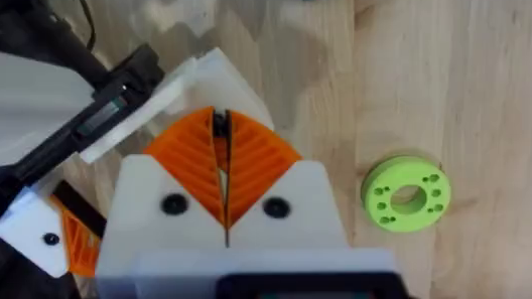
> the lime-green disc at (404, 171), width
Around 3.6 in.
